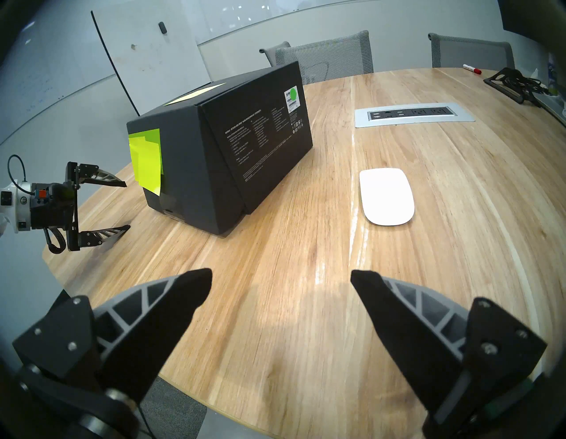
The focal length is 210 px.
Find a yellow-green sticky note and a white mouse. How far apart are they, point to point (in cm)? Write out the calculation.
Yellow-green sticky note: at (144, 144), depth ≈ 30.4 cm
White mouse: at (388, 201), depth ≈ 24.6 cm
Offset across the image ≈ 34.5 cm
Depth offset = 30.4 - 24.6 = 5.8 cm
Total distance = sqrt(offset across the image^2 + depth offset^2) = sqrt(34.5^2 + 5.8^2) = 35.0 cm
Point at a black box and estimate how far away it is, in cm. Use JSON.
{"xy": [232, 139], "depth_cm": 25.4}
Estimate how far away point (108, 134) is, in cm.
169.8
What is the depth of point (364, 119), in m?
0.462
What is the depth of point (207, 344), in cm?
18.1
